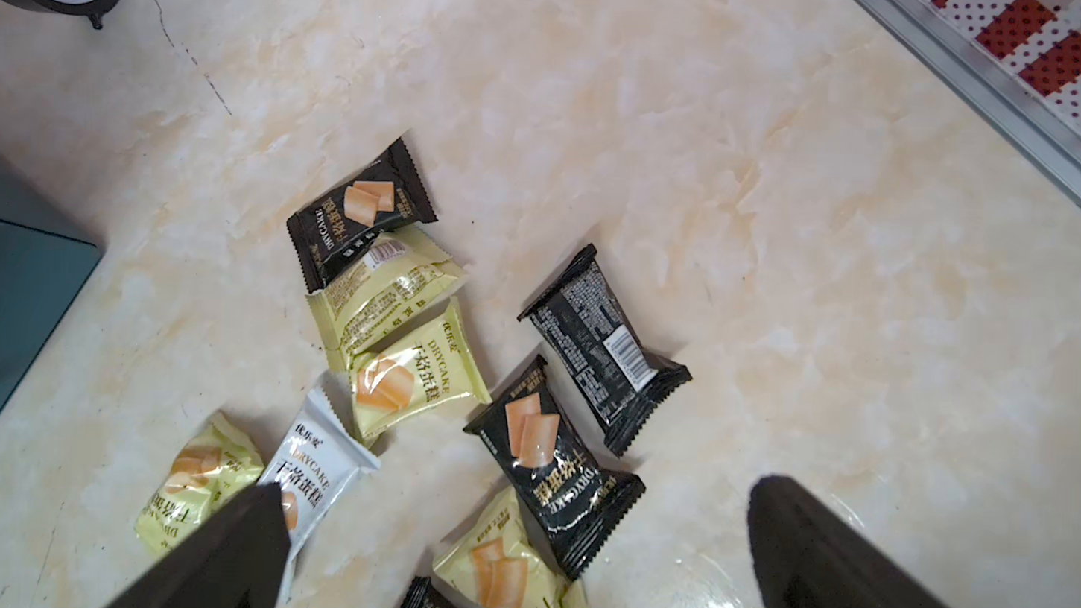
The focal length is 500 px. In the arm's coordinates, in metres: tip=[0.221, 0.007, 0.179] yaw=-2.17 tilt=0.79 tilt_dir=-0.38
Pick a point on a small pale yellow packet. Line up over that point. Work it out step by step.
Small pale yellow packet: pixel (216, 469)
Going straight down, the gripper lands at: (582, 451)
Gap right in the picture ≈ -0.195 m
Gap up in the picture ≈ -0.013 m
Picture right, in the arm's axes = (cos(yaw), sin(yaw)) = (cos(-2.17), sin(-2.17)) = (-0.564, -0.826)
Picture up, in the arm's axes = (-sin(yaw), cos(yaw)) = (0.826, -0.564)
Move = gap right × picture right + gap up × picture up = -0.195 × (-0.564, -0.826) + (-0.013) × (0.826, -0.564) = (0.099, 0.168) m
Target = tip + move = (0.221, 0.007) + (0.099, 0.168) = (0.320, 0.175) m
Distance to move = √(0.099² + 0.168²) = 0.195 m
Lined up to begin with (within 0.02 m)? 0.195 ≥ 0.02, so no
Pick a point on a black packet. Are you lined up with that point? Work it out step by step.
Black packet: pixel (623, 378)
Going straight down, the gripper lands at: (582, 451)
Gap right in the picture ≈ 0.022 m
Gap up in the picture ≈ 0.030 m
Picture right, in the arm's axes = (cos(yaw), sin(yaw)) = (cos(-2.17), sin(-2.17)) = (-0.564, -0.826)
Picture up, in the arm's axes = (-sin(yaw), cos(yaw)) = (0.826, -0.564)
Move = gap right × picture right + gap up × picture up = 0.022 × (-0.564, -0.826) + 0.030 × (0.826, -0.564) = (0.012, -0.035) m
Target = tip + move = (0.221, 0.007) + (0.012, -0.035) = (0.233, -0.028) m
Distance to move = √(0.012² + (-0.035)²) = 0.037 m
Lined up (within 0.02 m)? 0.037 ≥ 0.02, so no
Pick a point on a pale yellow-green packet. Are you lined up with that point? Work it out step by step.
Pale yellow-green packet: pixel (404, 273)
Going straight down, the gripper lands at: (582, 451)
Gap right in the picture ≈ -0.091 m
Gap up in the picture ≈ 0.082 m
Picture right, in the arm's axes = (cos(yaw), sin(yaw)) = (cos(-2.17), sin(-2.17)) = (-0.564, -0.826)
Picture up, in the arm's axes = (-sin(yaw), cos(yaw)) = (0.826, -0.564)
Move = gap right × picture right + gap up × picture up = -0.091 × (-0.564, -0.826) + 0.082 × (0.826, -0.564) = (0.119, 0.029) m
Target = tip + move = (0.221, 0.007) + (0.119, 0.029) = (0.340, 0.036) m
Distance to move = √(0.119² + 0.029²) = 0.122 m
Lined up (within 0.02 m)? 0.122 ≥ 0.02, so no
